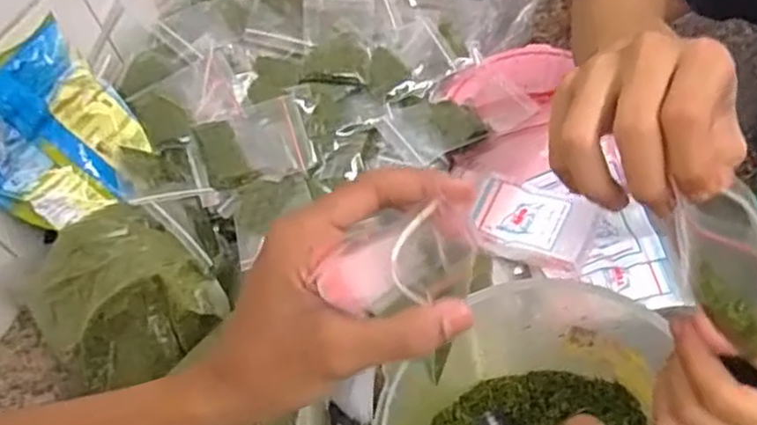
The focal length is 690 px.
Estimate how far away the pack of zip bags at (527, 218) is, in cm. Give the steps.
Opposite edges: (471, 210), (593, 240)
Actual span ~ 11.7 cm
Span in the image = sqrt((593 - 471)**2 + (240 - 210)**2) = 126 px
Depth = focal length * actual span / span in the image = 690 * 11.7 / 126 = 64.1 cm
